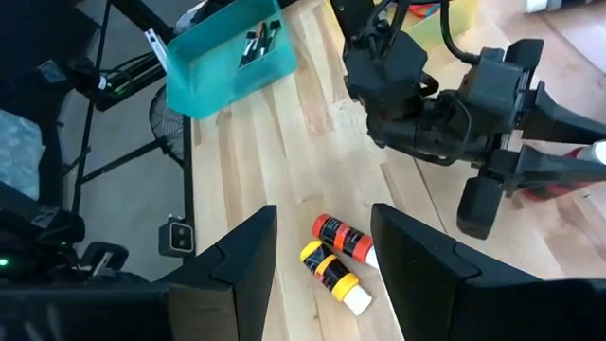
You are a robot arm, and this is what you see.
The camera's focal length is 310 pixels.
The distance from the camera to the red-capped bottle at (343, 238) comes out to 376 mm.
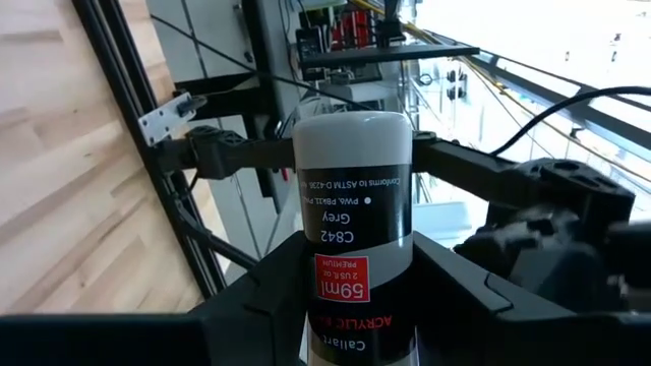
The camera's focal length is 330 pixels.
The distance from the camera to the point at (419, 86) comes out to 5124 mm.
